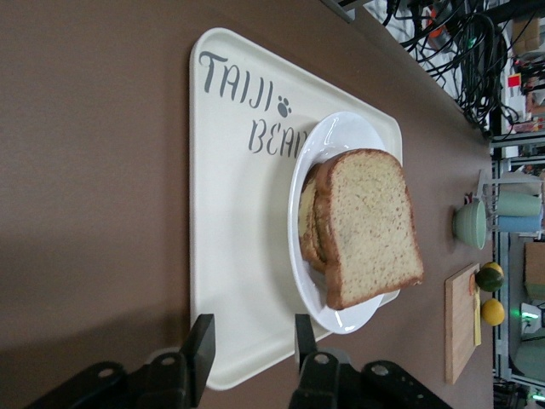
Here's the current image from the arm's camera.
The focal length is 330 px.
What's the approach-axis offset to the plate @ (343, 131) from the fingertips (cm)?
19.0 centimetres
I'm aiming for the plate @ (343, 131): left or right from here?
right
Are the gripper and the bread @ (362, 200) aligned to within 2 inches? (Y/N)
N
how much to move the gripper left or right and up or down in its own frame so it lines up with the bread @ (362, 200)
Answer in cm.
9.1 centimetres to the right, 5.6 centimetres up
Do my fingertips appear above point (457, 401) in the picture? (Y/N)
Y
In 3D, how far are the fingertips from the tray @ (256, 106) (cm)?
18.7 centimetres
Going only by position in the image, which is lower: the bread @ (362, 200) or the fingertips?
the fingertips
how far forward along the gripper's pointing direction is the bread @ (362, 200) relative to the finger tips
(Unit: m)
0.149 metres
